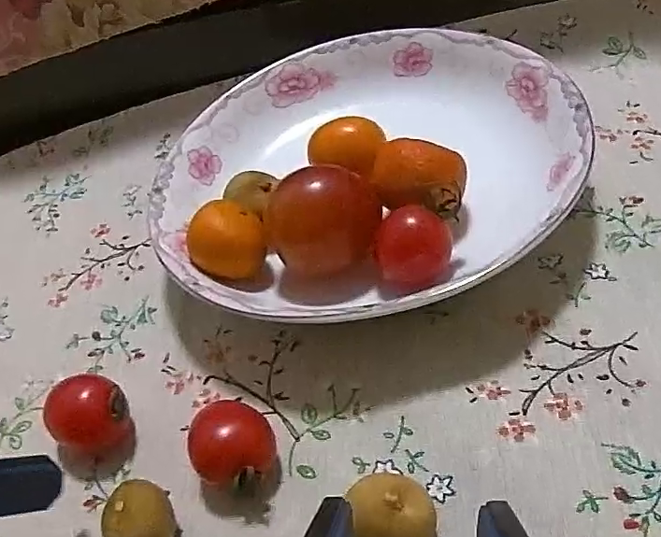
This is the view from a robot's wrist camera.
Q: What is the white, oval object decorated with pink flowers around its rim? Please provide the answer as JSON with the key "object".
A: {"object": "plate"}
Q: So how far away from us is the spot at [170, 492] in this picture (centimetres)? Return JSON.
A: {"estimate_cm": 22.7}
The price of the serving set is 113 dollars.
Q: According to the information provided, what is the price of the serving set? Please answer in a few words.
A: 113 dollars
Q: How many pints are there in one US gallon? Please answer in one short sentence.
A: There are eight pints in one US gallon.
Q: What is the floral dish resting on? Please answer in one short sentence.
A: The dish is resting on a cloth with a floral pattern.
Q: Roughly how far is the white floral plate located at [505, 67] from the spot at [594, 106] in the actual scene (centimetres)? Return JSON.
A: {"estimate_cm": 4.9}
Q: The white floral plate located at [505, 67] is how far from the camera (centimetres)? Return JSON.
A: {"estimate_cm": 30.1}
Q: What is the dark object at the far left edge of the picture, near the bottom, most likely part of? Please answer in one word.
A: Gripper
